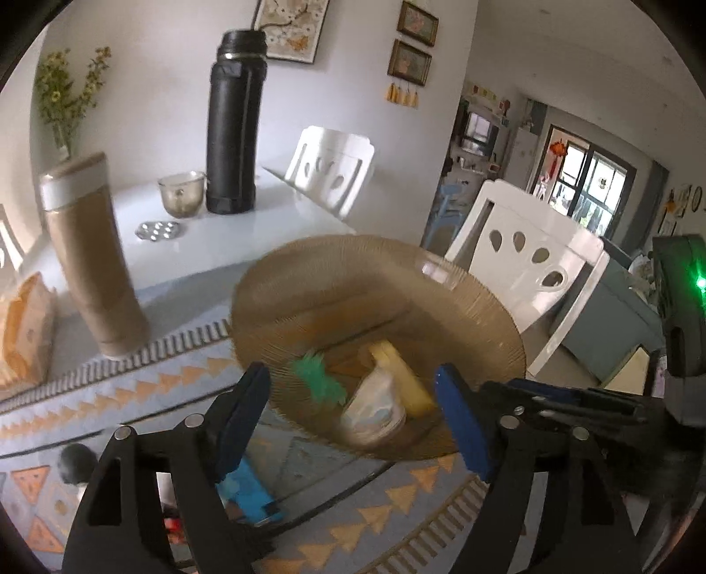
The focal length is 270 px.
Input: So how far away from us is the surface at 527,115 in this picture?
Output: It's roughly 344.2 centimetres from the lens.
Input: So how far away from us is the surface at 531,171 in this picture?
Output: It's roughly 390.7 centimetres from the lens.
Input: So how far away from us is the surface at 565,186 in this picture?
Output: It's roughly 404.8 centimetres from the lens.
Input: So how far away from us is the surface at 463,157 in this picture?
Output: It's roughly 339.6 centimetres from the lens.
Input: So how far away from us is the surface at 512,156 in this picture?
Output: It's roughly 382.2 centimetres from the lens.
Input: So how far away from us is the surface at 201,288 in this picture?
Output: It's roughly 31.2 centimetres from the lens.
